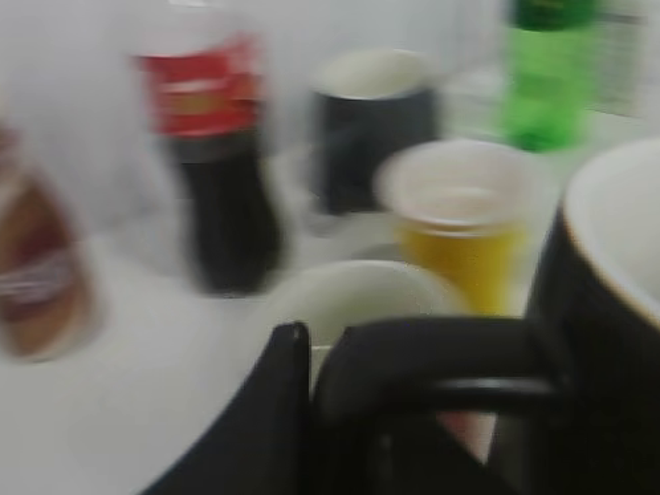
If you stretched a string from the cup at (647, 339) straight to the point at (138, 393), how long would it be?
30.8 centimetres
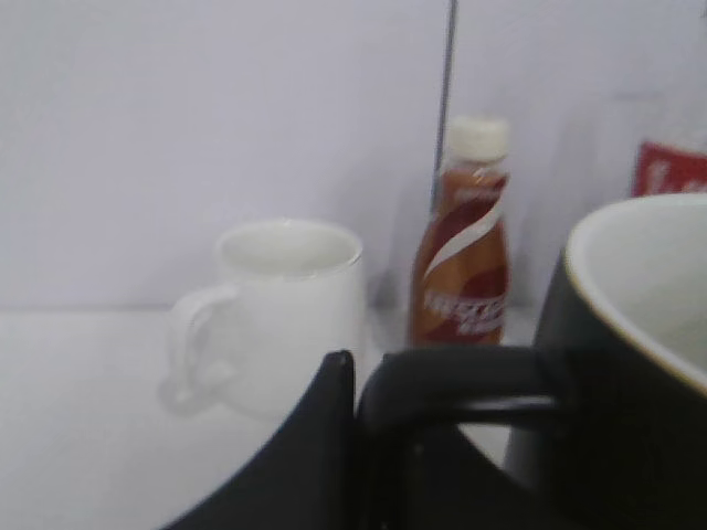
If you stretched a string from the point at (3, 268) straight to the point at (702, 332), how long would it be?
40.2 centimetres
